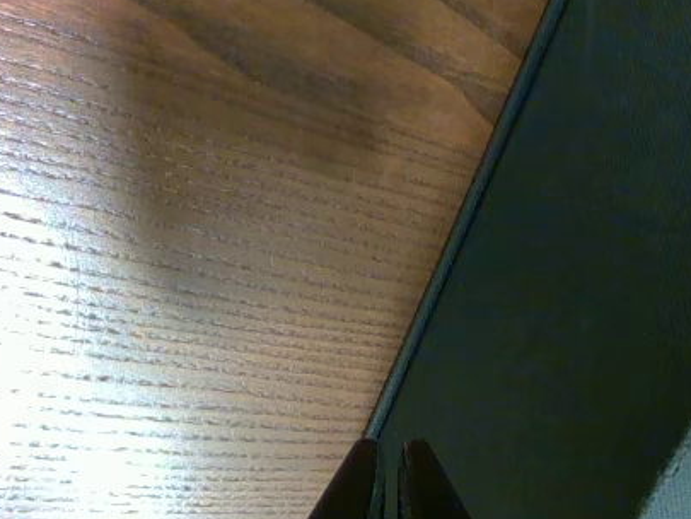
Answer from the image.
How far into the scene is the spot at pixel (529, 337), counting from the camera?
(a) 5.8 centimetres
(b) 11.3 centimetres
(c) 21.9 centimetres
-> (b) 11.3 centimetres
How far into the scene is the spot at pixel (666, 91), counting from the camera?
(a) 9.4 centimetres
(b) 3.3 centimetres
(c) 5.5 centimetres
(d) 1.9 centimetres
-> (a) 9.4 centimetres
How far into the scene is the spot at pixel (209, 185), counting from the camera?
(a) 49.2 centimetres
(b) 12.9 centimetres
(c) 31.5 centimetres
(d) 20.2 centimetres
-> (b) 12.9 centimetres
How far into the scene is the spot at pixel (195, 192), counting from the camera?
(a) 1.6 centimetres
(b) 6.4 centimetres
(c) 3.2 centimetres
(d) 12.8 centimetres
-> (d) 12.8 centimetres
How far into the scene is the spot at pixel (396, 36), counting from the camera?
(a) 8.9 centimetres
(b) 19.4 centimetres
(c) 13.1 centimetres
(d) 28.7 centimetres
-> (c) 13.1 centimetres
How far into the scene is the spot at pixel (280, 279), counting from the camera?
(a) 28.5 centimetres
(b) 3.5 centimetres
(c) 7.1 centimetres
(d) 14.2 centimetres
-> (d) 14.2 centimetres
